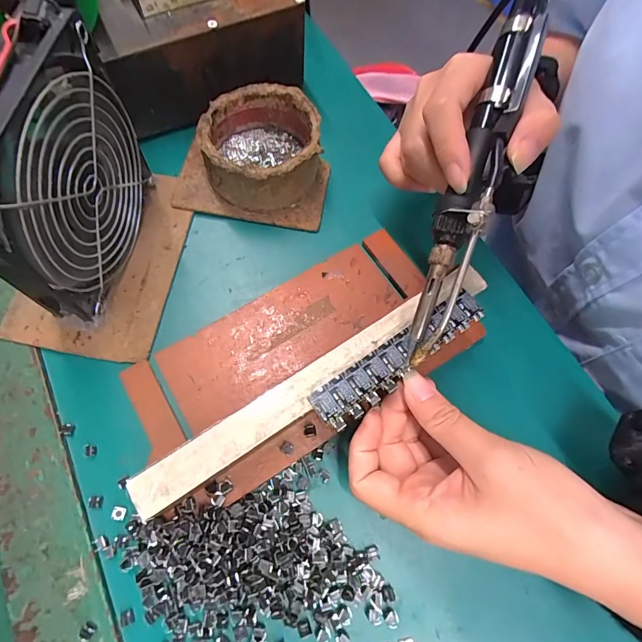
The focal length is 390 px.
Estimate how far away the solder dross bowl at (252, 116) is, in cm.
28.3
